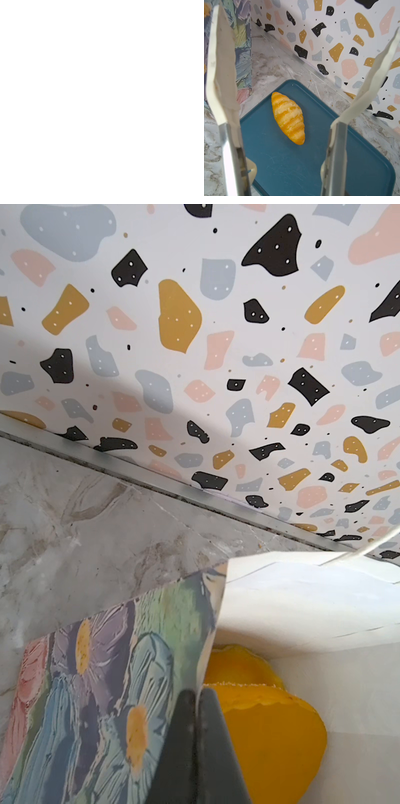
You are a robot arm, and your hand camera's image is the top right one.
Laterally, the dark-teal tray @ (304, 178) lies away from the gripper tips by 4.2 cm right.
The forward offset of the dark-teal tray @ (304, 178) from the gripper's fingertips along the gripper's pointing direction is 13.2 cm.
